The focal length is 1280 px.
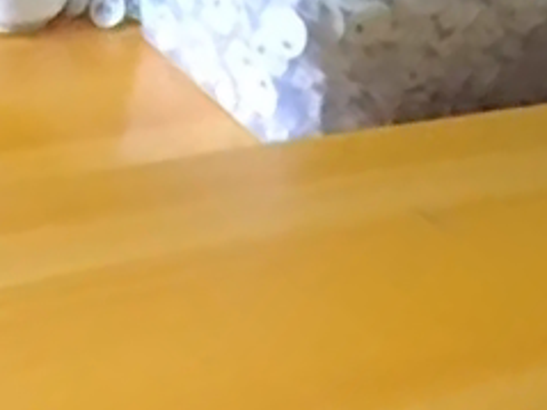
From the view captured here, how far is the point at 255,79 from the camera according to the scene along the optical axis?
0.91 meters

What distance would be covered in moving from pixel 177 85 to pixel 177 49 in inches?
1.28

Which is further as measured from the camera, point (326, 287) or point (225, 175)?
point (225, 175)

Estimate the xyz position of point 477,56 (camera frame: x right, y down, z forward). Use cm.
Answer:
(15.0, -10.9, 93.4)

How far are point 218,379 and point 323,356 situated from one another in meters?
0.06

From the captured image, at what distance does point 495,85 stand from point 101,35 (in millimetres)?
352

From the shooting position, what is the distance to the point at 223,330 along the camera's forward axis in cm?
63.5

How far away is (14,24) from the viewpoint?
1.07 meters

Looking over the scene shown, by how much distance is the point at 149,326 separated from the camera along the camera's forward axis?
641 mm

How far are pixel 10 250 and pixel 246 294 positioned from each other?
0.14 meters

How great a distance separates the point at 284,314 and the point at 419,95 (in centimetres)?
32.7

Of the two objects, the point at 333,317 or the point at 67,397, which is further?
the point at 333,317

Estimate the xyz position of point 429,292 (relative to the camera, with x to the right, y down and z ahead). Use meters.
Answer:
(0.083, 0.046, 0.680)

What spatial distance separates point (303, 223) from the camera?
735 millimetres

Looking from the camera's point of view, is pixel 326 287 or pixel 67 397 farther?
pixel 326 287

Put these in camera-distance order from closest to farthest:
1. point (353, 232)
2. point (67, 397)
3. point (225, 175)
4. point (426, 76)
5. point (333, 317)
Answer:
point (67, 397) → point (333, 317) → point (353, 232) → point (225, 175) → point (426, 76)

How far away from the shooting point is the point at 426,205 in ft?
2.48

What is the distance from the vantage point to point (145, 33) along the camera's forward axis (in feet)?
3.53

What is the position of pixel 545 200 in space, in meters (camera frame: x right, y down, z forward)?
(0.163, -0.003, 0.760)

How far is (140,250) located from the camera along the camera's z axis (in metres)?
0.70

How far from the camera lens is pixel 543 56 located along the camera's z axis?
0.98m

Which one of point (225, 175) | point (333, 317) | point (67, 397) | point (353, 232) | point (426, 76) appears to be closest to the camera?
point (67, 397)

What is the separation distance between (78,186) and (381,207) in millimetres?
185
